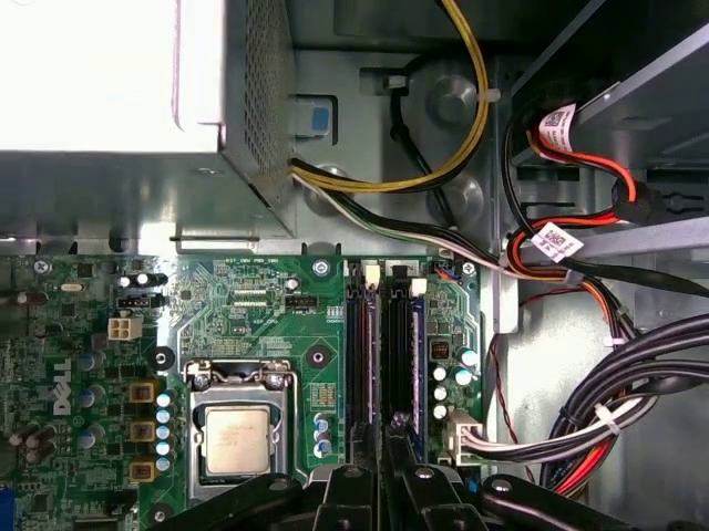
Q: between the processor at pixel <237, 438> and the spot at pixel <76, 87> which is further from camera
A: The processor at pixel <237, 438> is deeper.
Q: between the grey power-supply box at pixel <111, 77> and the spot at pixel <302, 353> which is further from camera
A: The spot at pixel <302, 353> is deeper.
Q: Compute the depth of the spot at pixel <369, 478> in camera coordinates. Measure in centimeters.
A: It's 10.8 cm away.
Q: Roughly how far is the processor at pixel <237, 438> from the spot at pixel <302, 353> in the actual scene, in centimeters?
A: The distance is about 5.0 cm.
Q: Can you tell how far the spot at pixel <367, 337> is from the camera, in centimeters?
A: Around 20.8 cm.
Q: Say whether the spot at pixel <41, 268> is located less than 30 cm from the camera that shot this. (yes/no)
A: Yes
